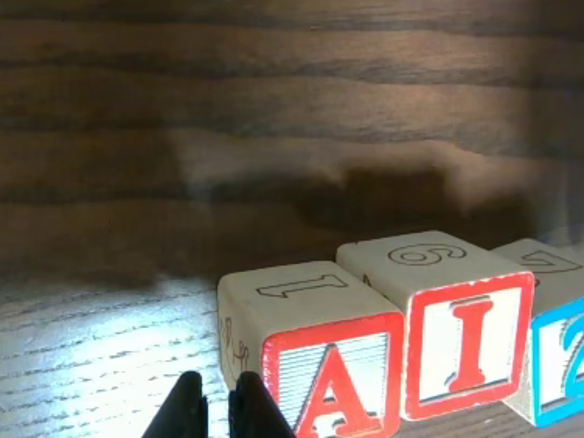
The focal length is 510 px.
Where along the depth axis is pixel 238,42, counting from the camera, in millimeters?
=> 103 mm
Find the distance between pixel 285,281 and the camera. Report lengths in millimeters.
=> 110 mm
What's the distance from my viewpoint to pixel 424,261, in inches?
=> 4 in
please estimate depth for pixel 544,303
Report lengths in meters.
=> 0.12 m
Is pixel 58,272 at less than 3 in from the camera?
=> No
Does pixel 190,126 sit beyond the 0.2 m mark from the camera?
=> No
